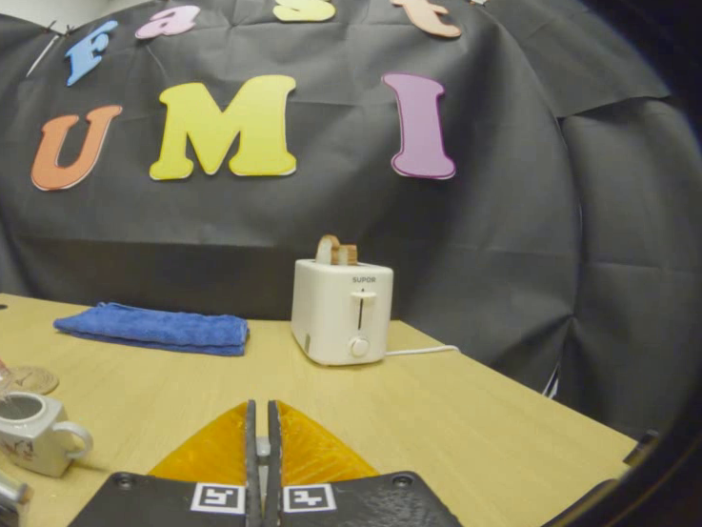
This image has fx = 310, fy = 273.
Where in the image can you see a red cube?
not in the image

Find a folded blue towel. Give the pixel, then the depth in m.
(152, 329), 0.432 metres

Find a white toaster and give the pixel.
(342, 313)

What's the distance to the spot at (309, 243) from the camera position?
0.685 metres

